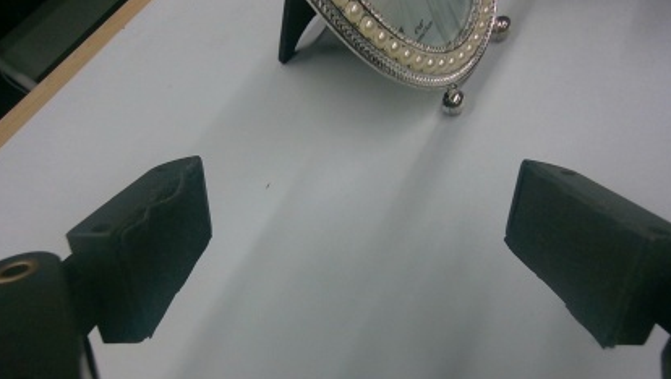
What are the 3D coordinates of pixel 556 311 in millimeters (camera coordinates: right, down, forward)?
(78, 43, 123)

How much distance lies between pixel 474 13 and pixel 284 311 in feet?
0.55

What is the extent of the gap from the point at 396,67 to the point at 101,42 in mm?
361

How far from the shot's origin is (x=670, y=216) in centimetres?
12.8

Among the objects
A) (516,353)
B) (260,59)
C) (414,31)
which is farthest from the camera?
(260,59)

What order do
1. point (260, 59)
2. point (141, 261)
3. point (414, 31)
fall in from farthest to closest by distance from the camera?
point (260, 59), point (414, 31), point (141, 261)

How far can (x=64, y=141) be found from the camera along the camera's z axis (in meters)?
0.27

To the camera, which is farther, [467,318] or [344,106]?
[344,106]

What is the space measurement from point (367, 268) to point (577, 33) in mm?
163

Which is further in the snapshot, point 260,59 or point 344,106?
point 260,59

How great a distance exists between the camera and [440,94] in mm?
186

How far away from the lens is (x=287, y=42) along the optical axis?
0.23 m

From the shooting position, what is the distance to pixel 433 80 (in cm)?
16.2

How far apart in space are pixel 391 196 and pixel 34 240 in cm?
22.7

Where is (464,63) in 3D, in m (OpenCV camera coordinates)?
(0.063, -0.062, 0.172)

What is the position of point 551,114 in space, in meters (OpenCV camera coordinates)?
(0.100, -0.035, 0.162)

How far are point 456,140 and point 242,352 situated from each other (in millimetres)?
136

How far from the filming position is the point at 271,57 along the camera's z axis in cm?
24.5

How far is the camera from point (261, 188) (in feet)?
0.62

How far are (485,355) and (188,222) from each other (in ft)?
0.36

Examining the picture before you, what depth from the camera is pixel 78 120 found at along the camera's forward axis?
0.910 ft

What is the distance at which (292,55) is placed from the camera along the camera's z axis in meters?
0.24

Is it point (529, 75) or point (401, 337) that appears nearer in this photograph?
point (401, 337)
